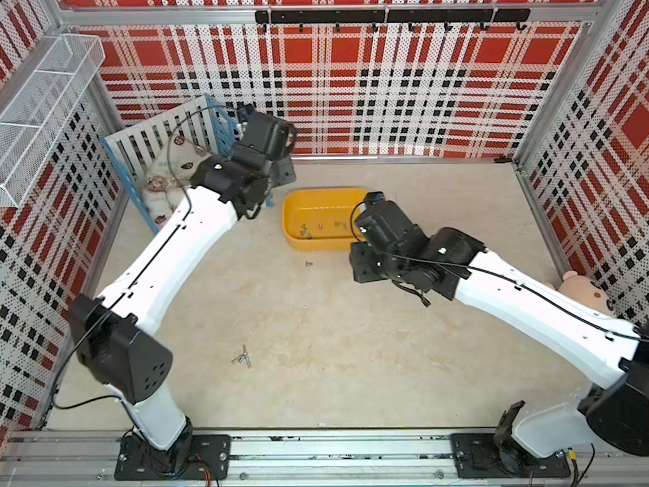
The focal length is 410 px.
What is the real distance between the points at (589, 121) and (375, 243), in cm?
74.1
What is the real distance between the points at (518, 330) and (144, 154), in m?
0.947
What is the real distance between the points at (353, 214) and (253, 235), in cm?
53.7
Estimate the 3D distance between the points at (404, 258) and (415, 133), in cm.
75.6
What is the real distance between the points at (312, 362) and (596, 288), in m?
0.615
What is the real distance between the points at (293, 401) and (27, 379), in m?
0.534
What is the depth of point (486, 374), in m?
0.855
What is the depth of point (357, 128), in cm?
123.2
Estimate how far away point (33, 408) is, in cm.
84.1
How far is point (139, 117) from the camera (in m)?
1.175
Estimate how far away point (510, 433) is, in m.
0.640
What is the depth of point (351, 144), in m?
1.267
